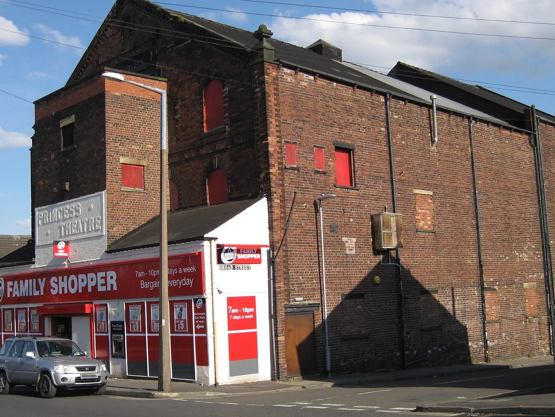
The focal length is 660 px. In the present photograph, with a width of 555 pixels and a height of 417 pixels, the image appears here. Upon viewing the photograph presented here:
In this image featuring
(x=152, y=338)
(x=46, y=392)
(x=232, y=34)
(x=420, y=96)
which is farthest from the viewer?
(x=420, y=96)

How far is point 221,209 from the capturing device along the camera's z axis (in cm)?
2195

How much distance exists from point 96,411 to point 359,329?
11.2 meters

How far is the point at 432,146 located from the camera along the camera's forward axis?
27.2m

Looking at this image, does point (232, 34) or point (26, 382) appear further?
point (232, 34)

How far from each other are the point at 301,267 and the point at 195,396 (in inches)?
231

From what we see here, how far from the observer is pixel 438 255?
2644 centimetres

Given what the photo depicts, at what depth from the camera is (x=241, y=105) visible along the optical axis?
2230cm

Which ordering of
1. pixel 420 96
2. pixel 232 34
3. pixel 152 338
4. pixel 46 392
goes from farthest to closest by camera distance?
pixel 420 96 > pixel 232 34 > pixel 152 338 > pixel 46 392

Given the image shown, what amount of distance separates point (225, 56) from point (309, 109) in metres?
3.49

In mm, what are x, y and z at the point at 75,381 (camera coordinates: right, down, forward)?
(-5296, 4511, 17061)

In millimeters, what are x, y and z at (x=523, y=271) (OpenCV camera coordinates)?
(11222, 2890, 30627)

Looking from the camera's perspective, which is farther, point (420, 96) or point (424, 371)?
point (420, 96)

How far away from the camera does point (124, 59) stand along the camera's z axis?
28.3 metres

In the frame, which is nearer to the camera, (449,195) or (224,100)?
(224,100)

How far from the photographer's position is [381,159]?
982 inches

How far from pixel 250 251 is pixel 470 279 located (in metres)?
11.5

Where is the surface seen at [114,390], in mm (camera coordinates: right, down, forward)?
(-4632, 5158, 18538)

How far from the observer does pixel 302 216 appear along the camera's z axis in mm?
21736

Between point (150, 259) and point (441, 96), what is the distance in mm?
22331

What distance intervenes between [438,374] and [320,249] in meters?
6.07

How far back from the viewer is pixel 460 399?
48.1ft

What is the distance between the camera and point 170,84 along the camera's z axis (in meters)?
25.5
